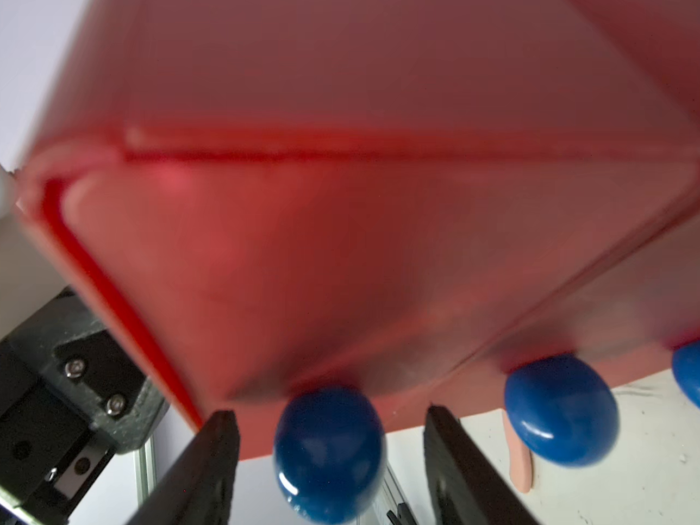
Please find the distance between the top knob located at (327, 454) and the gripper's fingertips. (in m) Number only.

0.007

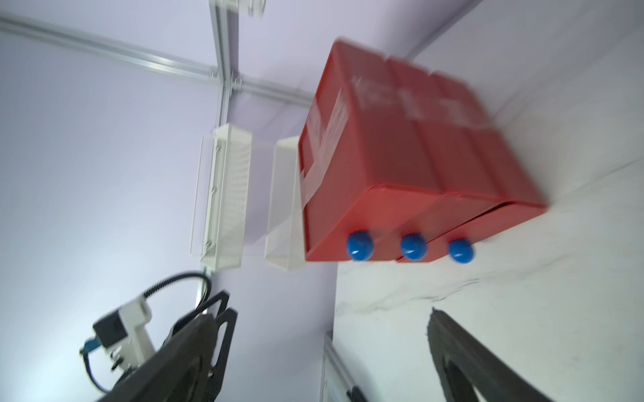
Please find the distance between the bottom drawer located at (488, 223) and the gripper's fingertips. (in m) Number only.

0.260

